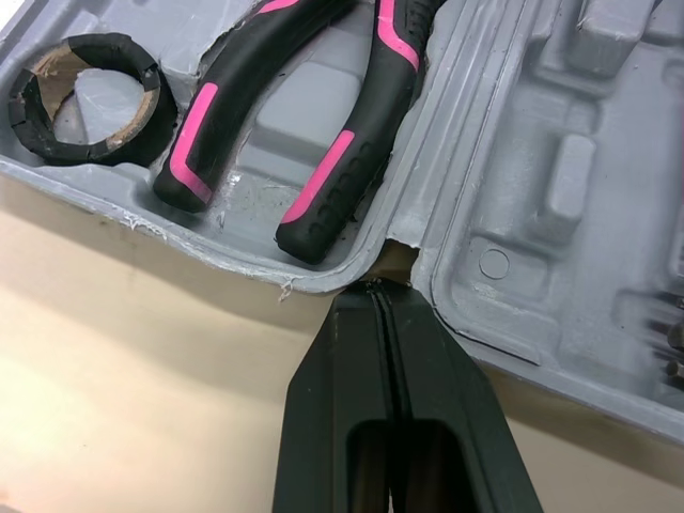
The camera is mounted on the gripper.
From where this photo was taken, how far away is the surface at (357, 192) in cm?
10.0

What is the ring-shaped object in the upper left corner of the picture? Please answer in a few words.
A roll of black tape

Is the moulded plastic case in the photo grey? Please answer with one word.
Yes

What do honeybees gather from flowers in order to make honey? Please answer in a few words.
Nectar

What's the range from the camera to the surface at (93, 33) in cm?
11.9

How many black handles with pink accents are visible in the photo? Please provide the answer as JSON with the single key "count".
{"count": 2}

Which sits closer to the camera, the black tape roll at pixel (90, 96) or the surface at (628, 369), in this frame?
surface at (628, 369)

